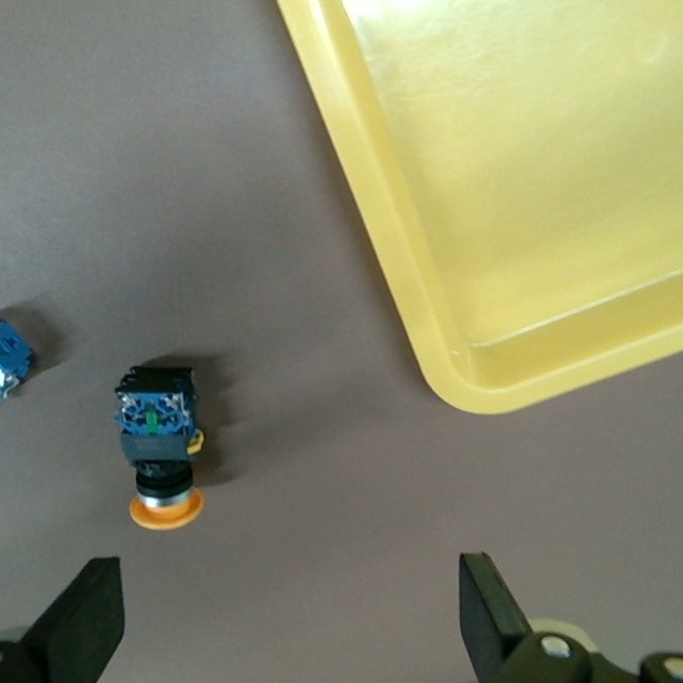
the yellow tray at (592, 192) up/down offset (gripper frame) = 12.3 cm up
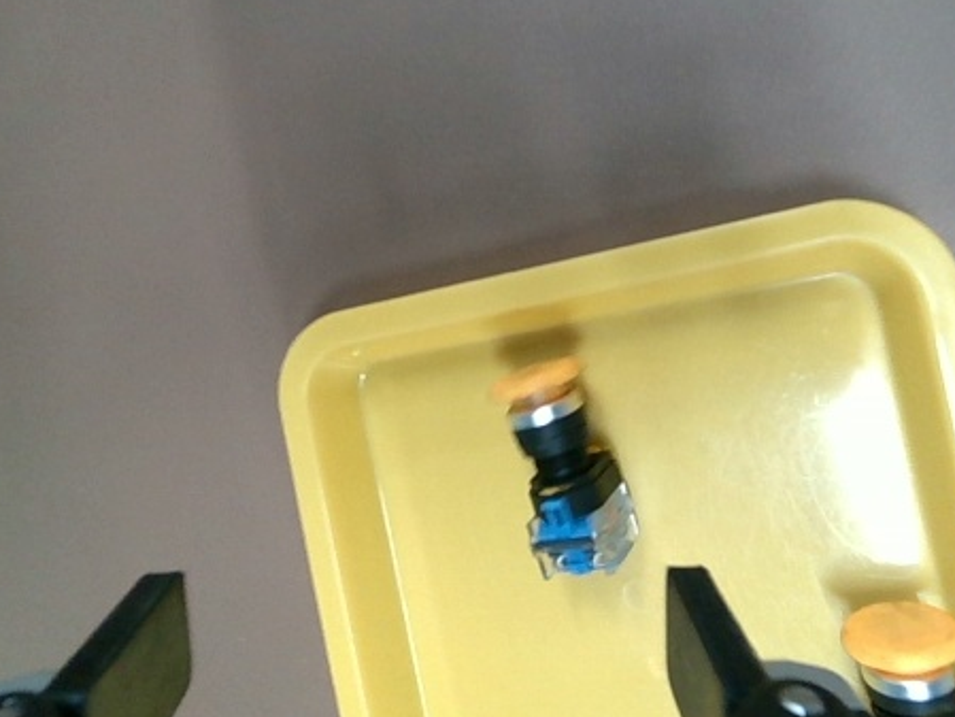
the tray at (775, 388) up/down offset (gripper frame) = 0.4 cm up
